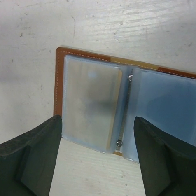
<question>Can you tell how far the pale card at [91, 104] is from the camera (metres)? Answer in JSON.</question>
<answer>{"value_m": 0.178}</answer>
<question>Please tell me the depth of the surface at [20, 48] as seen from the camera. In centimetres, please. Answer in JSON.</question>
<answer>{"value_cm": 20.1}</answer>
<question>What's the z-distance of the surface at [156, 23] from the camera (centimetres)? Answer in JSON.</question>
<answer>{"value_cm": 14.5}</answer>
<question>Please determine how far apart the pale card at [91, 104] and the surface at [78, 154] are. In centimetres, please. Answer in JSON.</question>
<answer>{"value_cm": 8.1}</answer>
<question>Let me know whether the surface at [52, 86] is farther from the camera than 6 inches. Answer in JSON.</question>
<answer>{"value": true}</answer>
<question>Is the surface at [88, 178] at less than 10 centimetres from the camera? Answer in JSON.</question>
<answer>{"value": false}</answer>
